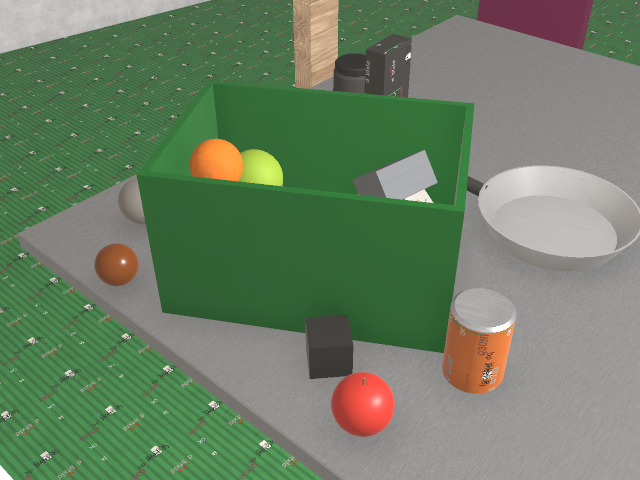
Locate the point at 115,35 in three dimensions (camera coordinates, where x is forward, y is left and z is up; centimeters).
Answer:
(372.4, 104.0, 104.0)

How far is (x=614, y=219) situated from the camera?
1.135 metres

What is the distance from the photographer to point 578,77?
156.3 cm

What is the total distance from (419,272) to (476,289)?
0.230 ft

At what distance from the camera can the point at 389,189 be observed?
933 mm

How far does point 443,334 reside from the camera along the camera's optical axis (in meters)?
0.910

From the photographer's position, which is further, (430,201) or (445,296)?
(430,201)

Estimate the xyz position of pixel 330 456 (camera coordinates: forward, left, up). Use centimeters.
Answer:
(80.7, -1.2, -23.9)

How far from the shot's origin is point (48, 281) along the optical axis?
2.206 meters

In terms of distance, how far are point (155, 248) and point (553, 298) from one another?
21.29 inches

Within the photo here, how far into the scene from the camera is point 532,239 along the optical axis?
3.637 feet

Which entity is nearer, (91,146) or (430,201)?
(430,201)

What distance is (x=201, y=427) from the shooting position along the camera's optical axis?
177.2cm

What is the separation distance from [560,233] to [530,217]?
5.6 centimetres

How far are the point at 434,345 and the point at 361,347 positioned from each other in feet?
0.303

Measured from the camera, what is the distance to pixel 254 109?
41.78 inches

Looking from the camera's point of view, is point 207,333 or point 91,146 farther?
point 91,146
